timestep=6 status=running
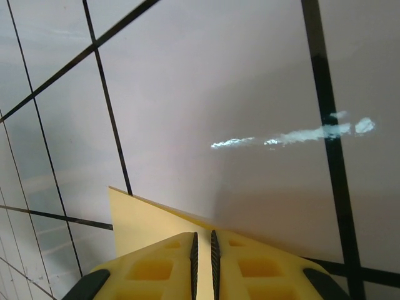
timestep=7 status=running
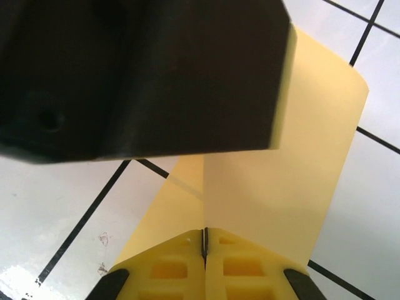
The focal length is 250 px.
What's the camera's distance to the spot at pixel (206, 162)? Around 15.9 cm
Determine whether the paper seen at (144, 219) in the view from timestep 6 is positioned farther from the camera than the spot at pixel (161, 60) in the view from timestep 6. Yes
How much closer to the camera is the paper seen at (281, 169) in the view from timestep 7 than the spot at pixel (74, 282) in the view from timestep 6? 5.6 cm
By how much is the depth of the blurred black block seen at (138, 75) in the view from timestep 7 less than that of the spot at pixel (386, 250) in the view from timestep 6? 2.4 cm
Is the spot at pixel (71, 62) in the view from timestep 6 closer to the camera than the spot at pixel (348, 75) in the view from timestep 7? Yes
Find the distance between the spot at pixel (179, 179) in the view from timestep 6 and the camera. Around 10.5 cm
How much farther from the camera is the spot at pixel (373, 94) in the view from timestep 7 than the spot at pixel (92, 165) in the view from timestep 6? 3.5 cm
